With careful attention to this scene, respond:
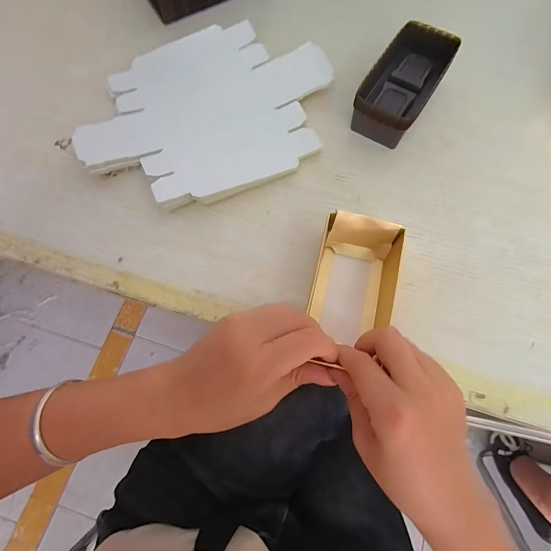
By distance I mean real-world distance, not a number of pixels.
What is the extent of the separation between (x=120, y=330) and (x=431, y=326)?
0.954 m

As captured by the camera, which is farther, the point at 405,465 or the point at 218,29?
the point at 218,29

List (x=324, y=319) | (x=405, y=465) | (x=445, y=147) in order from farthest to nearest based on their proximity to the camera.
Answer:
1. (x=445, y=147)
2. (x=324, y=319)
3. (x=405, y=465)

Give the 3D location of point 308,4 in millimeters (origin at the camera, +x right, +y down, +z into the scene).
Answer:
(38, -313, 375)

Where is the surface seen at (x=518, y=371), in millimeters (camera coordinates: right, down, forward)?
(182, 72, 244)

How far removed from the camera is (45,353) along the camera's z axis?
3.223 feet

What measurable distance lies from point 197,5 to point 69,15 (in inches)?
6.23

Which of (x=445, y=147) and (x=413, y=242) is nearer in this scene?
(x=413, y=242)

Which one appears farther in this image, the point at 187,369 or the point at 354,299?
the point at 354,299

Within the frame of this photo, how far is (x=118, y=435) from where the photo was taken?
0.215 metres

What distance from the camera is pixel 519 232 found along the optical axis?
0.925ft

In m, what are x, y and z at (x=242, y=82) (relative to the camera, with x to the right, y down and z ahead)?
(-0.032, -0.192, 0.323)

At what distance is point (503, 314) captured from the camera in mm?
259

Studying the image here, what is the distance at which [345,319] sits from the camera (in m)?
0.256

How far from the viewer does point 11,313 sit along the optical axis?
3.306 feet

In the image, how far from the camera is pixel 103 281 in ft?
0.882

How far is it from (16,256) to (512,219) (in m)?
0.428

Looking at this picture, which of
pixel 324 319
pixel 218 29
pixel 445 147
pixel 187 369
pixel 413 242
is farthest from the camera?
pixel 218 29

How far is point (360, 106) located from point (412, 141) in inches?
2.56

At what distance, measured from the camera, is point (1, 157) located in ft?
1.011

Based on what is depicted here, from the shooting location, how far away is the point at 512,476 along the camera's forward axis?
31.26 inches

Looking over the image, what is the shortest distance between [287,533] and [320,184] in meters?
0.347

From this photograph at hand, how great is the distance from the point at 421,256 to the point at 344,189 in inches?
3.53
